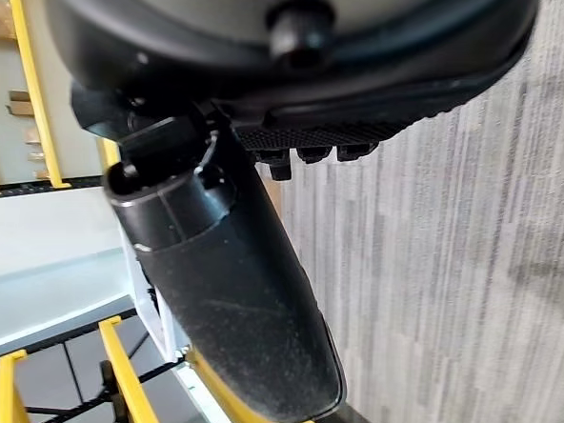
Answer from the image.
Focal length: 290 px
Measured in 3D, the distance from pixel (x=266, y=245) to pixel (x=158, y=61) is 3.9 cm.
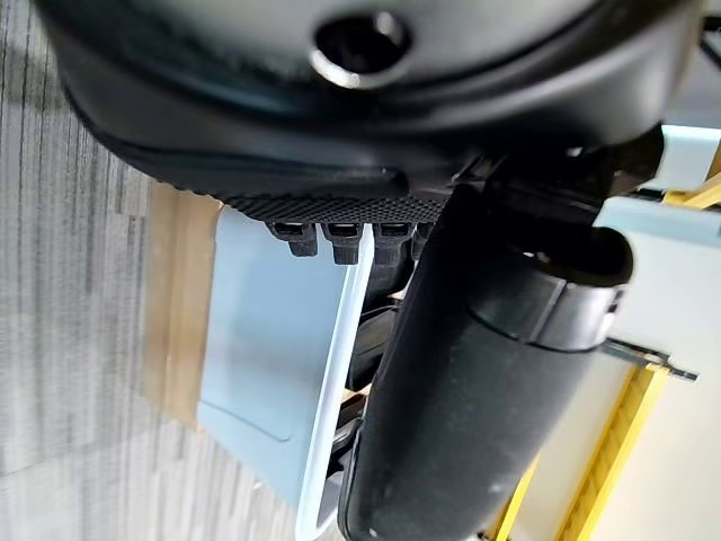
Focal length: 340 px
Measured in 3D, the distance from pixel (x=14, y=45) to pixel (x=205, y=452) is 90.3 cm.
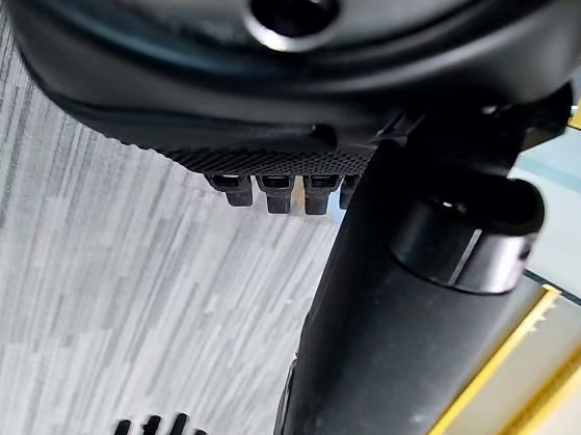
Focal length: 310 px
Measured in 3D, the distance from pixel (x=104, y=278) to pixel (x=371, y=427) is 83.0 cm.
